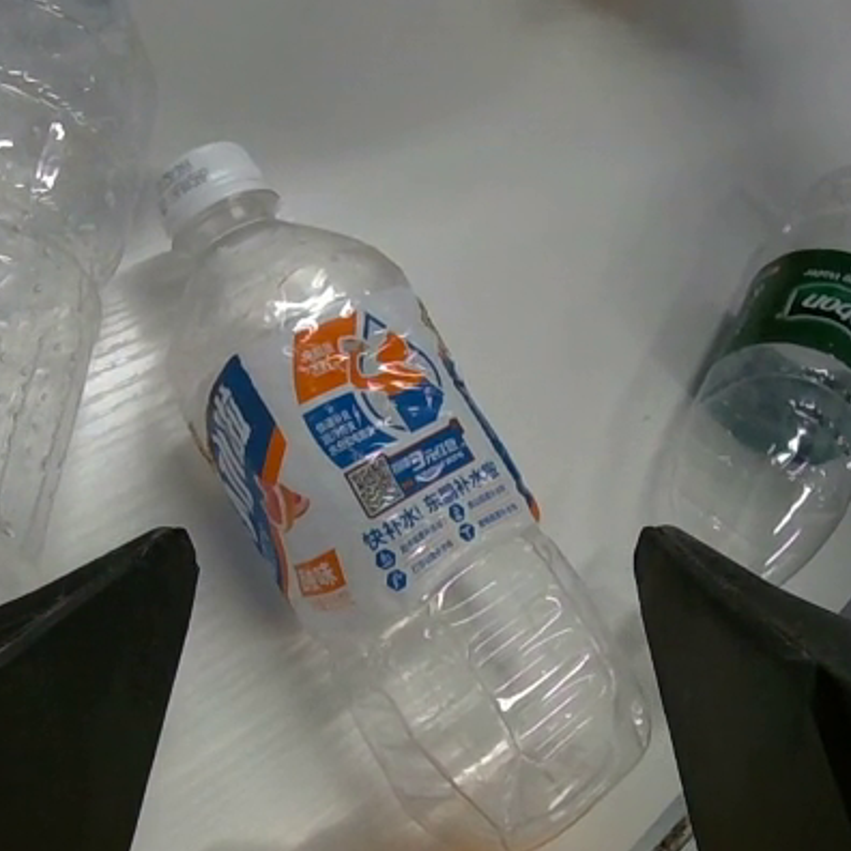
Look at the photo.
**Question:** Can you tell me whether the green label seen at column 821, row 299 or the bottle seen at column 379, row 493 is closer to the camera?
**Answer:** bottle

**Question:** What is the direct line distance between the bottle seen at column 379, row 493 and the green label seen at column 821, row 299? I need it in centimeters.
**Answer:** 19.7

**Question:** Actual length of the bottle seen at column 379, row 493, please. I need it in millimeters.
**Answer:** 191

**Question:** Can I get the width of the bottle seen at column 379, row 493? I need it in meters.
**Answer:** 0.067

